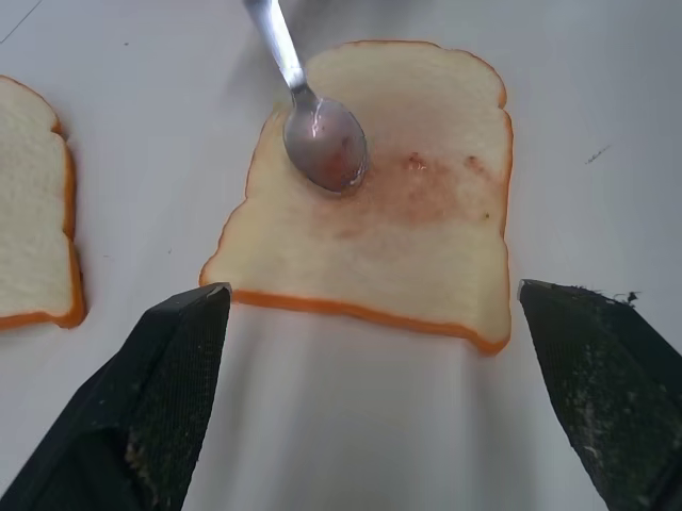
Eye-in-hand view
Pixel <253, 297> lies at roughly sixteen centimetres from the camera.
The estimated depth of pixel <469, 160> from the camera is seventeen centimetres.
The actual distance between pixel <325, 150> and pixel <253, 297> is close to six centimetres.
